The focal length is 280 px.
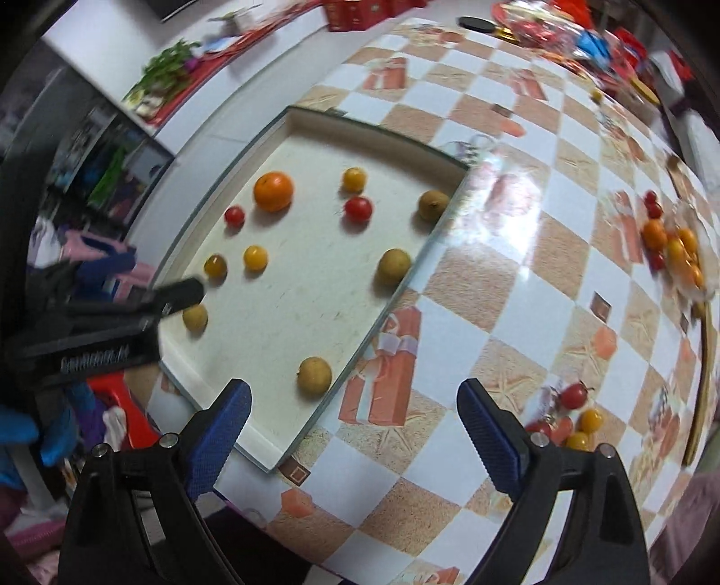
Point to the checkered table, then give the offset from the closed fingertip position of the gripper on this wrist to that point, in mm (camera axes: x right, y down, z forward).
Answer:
[518, 288], offset (133, -51, 68)

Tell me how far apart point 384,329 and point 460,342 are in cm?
6.0

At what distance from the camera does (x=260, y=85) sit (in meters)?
1.143

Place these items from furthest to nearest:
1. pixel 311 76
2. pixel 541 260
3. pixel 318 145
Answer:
pixel 311 76, pixel 318 145, pixel 541 260

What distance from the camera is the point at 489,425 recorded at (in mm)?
78

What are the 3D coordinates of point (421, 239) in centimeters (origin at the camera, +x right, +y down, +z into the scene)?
(5.6, -5.6, 21.8)

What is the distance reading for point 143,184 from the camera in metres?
1.009

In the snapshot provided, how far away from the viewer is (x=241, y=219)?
24.2cm

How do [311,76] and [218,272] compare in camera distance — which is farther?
[311,76]

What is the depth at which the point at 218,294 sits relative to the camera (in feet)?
0.791

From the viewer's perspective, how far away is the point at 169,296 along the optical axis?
123mm

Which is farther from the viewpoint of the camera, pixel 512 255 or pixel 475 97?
pixel 475 97

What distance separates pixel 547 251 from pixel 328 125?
246mm

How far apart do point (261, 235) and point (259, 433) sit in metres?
0.179

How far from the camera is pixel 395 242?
22.1 centimetres

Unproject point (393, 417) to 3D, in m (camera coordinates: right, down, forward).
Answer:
(0.031, 0.085, 0.198)

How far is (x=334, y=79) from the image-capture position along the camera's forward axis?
0.926 feet

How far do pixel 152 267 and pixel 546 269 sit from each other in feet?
4.443
